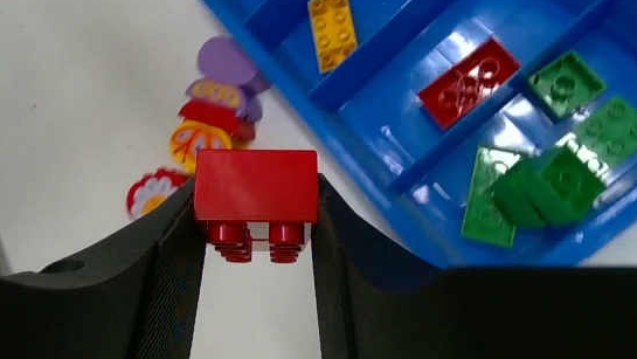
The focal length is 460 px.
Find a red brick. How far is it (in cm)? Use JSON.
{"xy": [256, 185], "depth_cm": 11.7}
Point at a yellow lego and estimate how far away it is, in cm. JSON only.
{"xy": [332, 28], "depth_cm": 36.0}
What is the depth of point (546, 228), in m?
0.281
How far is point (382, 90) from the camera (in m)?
0.355
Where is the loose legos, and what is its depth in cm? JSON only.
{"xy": [203, 126], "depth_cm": 38.6}
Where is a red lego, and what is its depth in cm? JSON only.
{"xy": [468, 82], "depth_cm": 31.2}
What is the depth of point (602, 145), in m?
0.278
